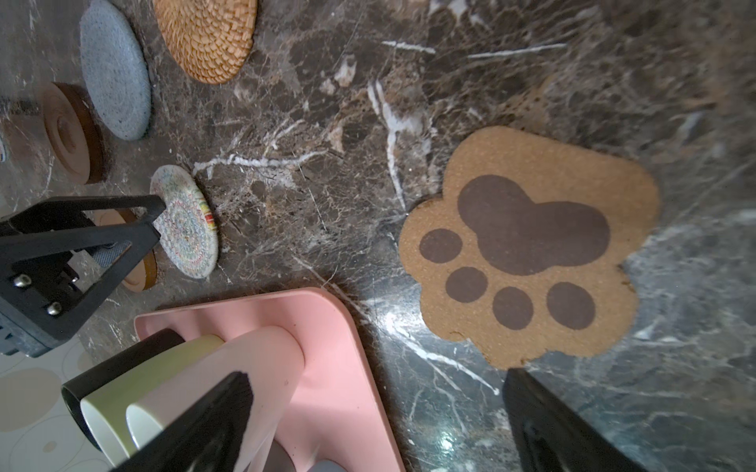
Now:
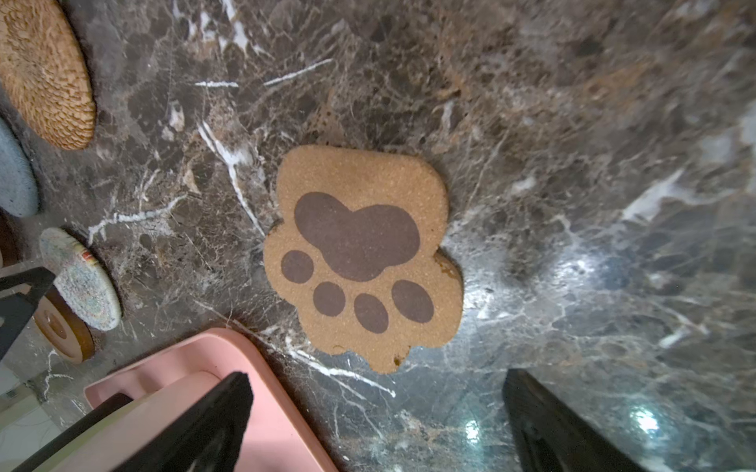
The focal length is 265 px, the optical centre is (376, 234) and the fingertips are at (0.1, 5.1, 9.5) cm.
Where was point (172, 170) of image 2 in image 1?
[318, 123]
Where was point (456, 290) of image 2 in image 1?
[632, 305]
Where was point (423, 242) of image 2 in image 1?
[610, 249]
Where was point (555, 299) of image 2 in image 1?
[743, 335]
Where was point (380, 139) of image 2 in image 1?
[591, 136]
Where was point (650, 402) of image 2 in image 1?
out of view
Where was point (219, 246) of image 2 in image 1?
[345, 209]
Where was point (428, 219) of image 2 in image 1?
[628, 227]
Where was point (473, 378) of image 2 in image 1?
[603, 394]
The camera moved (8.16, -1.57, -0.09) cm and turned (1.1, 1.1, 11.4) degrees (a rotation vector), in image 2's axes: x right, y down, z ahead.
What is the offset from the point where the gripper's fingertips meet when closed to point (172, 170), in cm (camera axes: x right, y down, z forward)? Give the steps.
Match in image 1: (318, 123)
Lens distortion: small
Corrected for the turn = (318, 123) rotated by (-1.1, -1.1, -11.4) degrees = (293, 142)
Disparity in x = 293 - 172 = 121 px
Pixels from centre = 293 - 376 = -83 px
Depth = (focal length * move right - pixels from centre * move ahead) / disparity = (265 * 8.16 - (-83) * (-0.09)) / 121 = (2162.4 - 7.47) / 121 = 2154.93 / 121 = 17.8 cm
Right of the camera ≈ -13.8 cm
Down from the camera ≈ -4.0 cm
From the fingertips = (right, down, depth) - fingertips = (-13.8, -4.0, 17.8) - (0.1, 5.1, 9.5) = (-13.9, -9.1, 8.3) cm
Between the fingers? no
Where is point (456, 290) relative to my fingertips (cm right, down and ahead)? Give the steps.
Match in image 1: (632, 305)
Lens distortion: small
Corrected for the turn = (632, 305) rotated by (-1.1, -1.1, -11.4) degrees = (632, 258)
Disparity in x = 632 - 456 = 176 px
Pixels from centre = 632 - 376 = 256 px
Depth = (focal length * move right - pixels from centre * move ahead) / disparity = (265 * 8.16 - 256 * (-0.09)) / 176 = (2162.4 - (-23.04)) / 176 = 2185.44 / 176 = 12.4 cm
Right of the camera = (x - centre x) * depth / focal length = (456 - 376) * 12.4 / 265 = 3.7 cm
Down from the camera = (y - centre y) * depth / focal length = (290 - 234) * 12.4 / 265 = 2.6 cm
From the fingertips = (right, down, depth) - fingertips = (3.7, 2.6, 12.4) - (0.1, 5.1, 9.5) = (3.6, -2.5, 2.9) cm
Between the fingers? no
